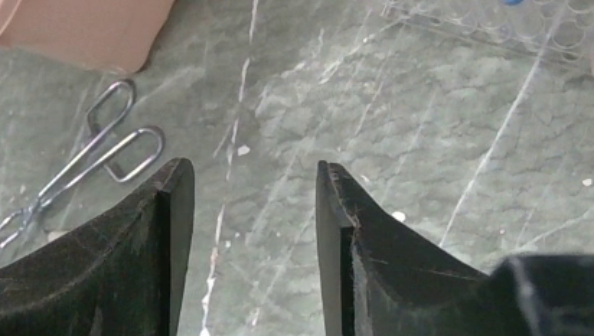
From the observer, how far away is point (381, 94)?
371 mm

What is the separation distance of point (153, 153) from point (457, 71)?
0.709ft

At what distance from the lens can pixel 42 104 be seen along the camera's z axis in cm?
50.4

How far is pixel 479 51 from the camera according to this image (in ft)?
1.147

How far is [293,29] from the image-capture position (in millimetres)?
407

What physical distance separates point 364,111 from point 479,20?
0.294ft

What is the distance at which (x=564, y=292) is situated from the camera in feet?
0.122

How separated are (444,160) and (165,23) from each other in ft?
0.771

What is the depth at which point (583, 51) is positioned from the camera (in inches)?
12.21

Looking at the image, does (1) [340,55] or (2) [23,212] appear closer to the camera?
(1) [340,55]

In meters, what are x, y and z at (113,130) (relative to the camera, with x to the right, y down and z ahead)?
(-0.137, -0.028, 0.462)

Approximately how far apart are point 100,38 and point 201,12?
0.081m

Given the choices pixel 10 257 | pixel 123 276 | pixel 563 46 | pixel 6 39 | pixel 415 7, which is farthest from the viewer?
pixel 10 257

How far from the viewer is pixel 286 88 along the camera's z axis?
40.2 cm

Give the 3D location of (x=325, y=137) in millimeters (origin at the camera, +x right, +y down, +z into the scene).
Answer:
(17, -19, 384)

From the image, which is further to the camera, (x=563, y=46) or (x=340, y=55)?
(x=340, y=55)

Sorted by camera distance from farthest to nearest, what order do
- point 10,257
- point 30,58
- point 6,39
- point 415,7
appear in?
point 30,58 > point 10,257 > point 415,7 > point 6,39

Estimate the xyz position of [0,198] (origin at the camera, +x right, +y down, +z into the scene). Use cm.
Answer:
(-24.0, 2.4, 50.4)

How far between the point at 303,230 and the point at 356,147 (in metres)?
0.058

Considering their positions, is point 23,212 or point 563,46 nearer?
point 563,46

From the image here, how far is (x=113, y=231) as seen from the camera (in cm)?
10.1

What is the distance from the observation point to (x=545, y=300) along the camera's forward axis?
3.9 centimetres

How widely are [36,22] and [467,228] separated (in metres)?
0.264
